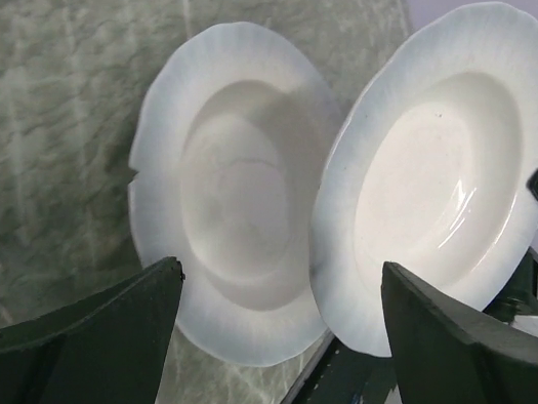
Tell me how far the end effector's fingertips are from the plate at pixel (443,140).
130 mm
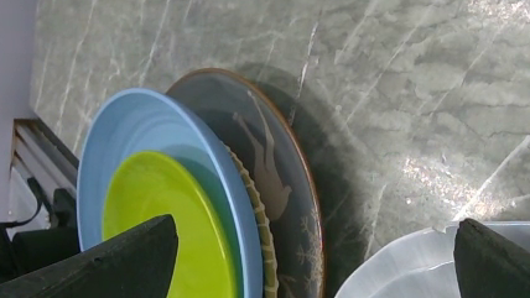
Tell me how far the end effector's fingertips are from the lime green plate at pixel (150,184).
198 mm
